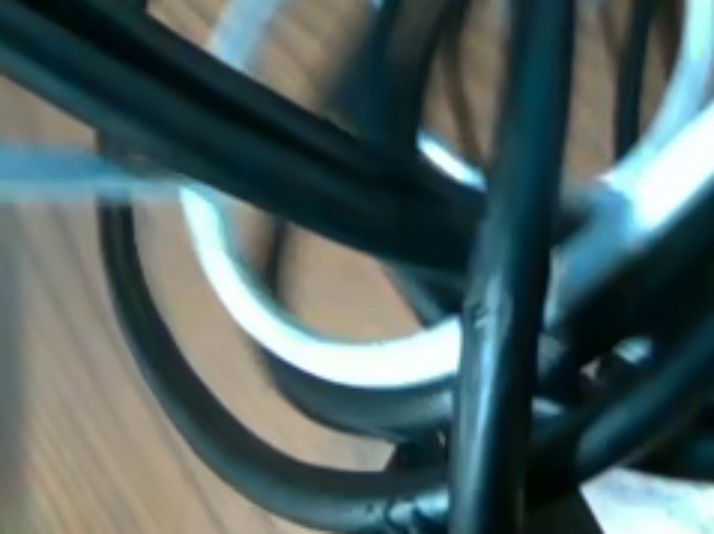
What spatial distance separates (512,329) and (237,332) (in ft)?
0.571

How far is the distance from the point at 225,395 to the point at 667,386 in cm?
17.1

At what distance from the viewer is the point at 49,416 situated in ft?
1.003

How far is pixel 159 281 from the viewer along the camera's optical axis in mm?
270

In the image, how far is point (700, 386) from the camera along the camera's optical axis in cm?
8.6

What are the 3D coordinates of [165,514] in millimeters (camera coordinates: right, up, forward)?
(-47, -62, 259)

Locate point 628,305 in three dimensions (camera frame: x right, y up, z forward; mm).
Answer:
(25, -3, 87)

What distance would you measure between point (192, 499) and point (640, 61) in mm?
155

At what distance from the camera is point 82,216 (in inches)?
11.96

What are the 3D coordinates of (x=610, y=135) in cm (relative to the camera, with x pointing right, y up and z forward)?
(4.7, 2.4, 17.3)

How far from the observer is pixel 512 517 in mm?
75

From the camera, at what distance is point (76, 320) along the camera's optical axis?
300 mm

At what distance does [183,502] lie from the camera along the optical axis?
0.835ft

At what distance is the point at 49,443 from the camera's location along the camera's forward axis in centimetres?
30.4

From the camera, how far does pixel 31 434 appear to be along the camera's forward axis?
312mm
